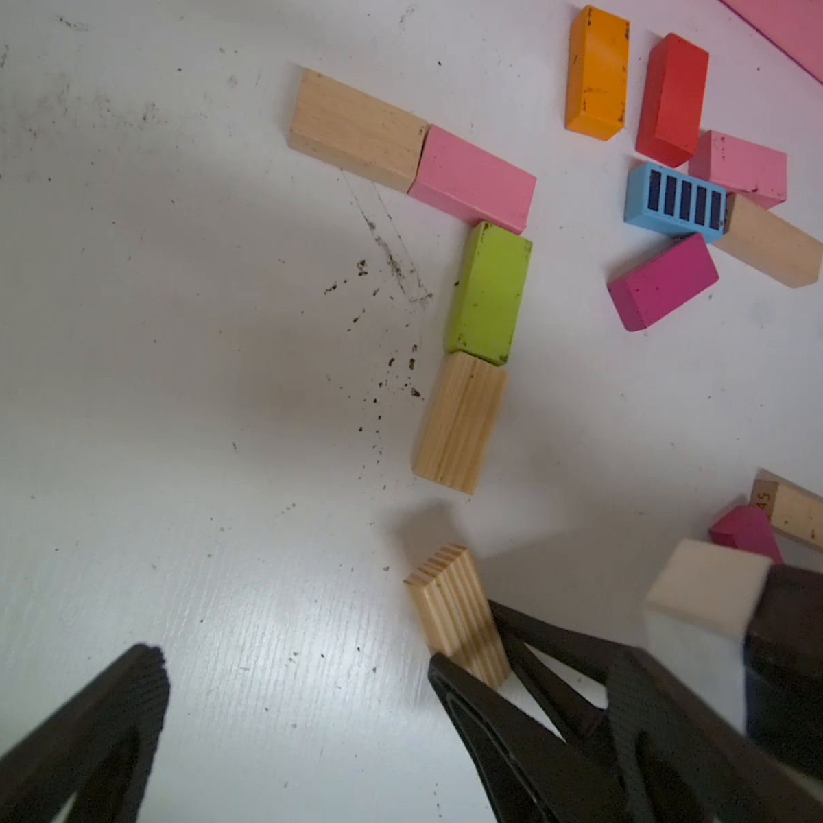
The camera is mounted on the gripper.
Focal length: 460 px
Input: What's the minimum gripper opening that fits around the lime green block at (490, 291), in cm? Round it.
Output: I'd say 3 centimeters.
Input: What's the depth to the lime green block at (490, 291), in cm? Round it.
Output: That's 22 centimeters.
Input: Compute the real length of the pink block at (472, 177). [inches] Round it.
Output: About 2 inches.
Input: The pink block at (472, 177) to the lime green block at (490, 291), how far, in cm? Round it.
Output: My estimate is 5 centimeters.
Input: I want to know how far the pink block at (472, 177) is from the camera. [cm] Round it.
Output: It's roughly 22 centimeters from the lens.
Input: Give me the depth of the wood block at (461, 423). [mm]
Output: 216 millimeters or so.
